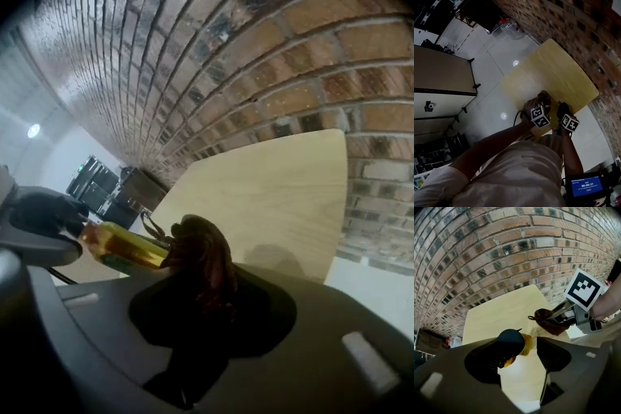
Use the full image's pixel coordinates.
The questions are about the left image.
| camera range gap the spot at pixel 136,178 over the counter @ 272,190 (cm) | 157.4 |
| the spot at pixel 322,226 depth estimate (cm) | 9.7 |
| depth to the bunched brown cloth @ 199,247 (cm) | 9.6 |
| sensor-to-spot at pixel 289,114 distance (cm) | 17.8 |
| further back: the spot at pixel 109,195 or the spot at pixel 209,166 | spot at pixel 109,195 |
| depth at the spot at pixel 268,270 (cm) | 11.5 |
